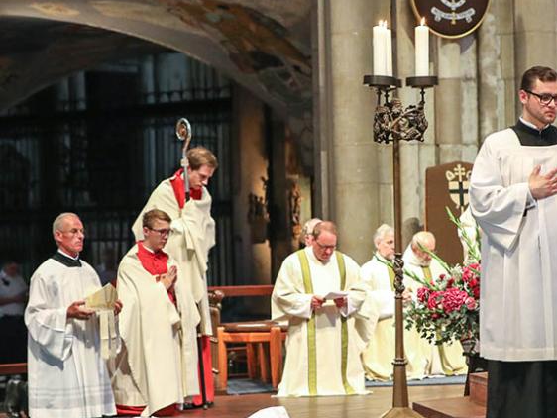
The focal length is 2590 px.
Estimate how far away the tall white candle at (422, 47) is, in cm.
1383.4
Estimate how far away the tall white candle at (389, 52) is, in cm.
1378.6
